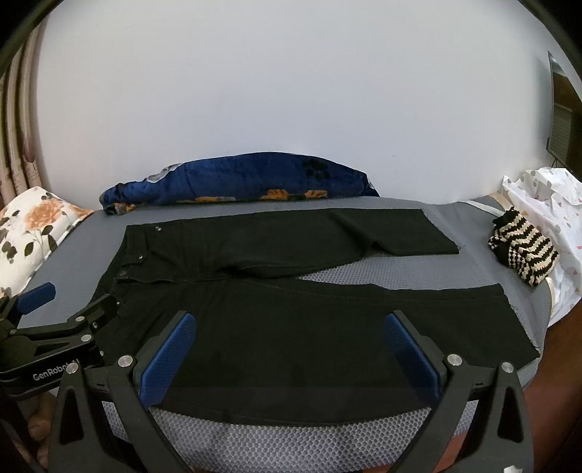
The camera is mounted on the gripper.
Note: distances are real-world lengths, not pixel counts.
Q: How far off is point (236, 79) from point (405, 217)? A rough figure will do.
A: 567 mm
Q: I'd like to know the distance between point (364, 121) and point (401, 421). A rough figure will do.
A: 661 mm
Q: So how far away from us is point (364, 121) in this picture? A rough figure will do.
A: 533 mm
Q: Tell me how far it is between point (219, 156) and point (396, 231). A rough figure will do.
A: 513 mm
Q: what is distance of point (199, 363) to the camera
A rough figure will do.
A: 219 mm
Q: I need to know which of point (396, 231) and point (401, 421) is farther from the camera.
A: Point (396, 231)
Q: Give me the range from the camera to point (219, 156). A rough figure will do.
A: 593 mm
